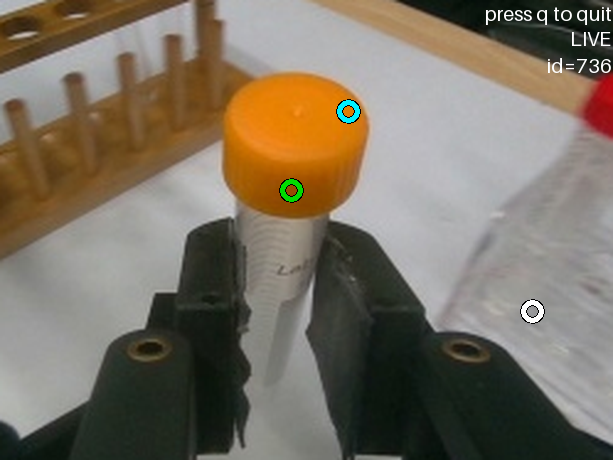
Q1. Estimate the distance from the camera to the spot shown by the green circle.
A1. 6.4 centimeters

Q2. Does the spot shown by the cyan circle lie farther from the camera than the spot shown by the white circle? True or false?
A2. false

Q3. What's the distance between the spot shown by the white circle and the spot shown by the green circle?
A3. 18.8 centimeters

